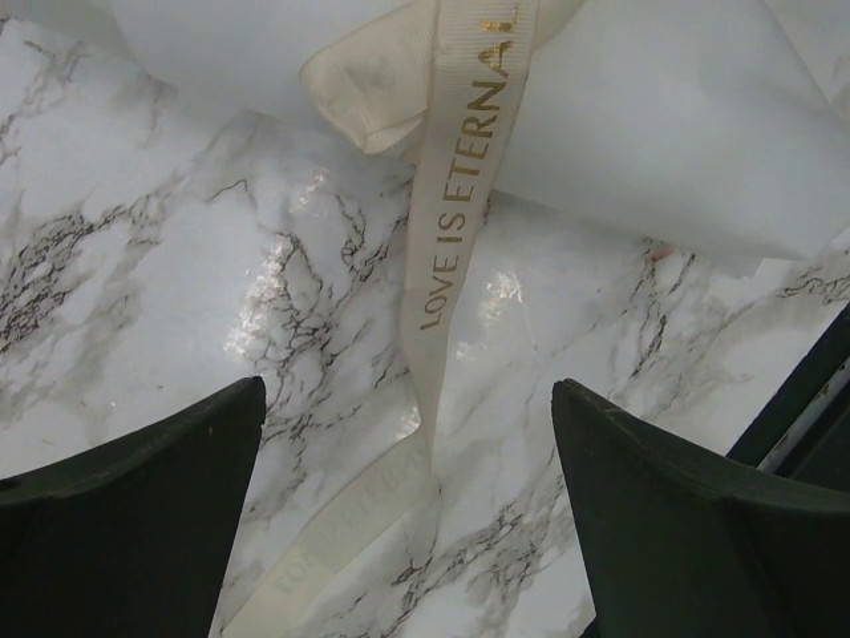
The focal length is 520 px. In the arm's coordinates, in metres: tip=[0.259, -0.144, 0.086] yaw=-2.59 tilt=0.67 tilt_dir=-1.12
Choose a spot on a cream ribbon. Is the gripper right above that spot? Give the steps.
Cream ribbon: pixel (485, 36)
Spot straight below the gripper: (401, 335)
Gap right in the picture ≈ 0.022 m
Gap up in the picture ≈ 0.093 m
Picture right, in the arm's axes = (cos(yaw), sin(yaw)) = (cos(-2.59), sin(-2.59)) = (-0.852, -0.524)
Picture up, in the arm's axes = (-sin(yaw), cos(yaw)) = (0.524, -0.852)
Move = gap right · picture right + gap up · picture up = 0.022 · (-0.852, -0.524) + 0.093 · (0.524, -0.852) = (0.030, -0.091) m
Goal = tip + move = (0.259, -0.144) + (0.030, -0.091) = (0.289, -0.235) m
Length of the move = √(0.030² + (-0.091)²) = 0.096 m
Lined up (within 0.02 m)? 0.096 ≥ 0.02, so no
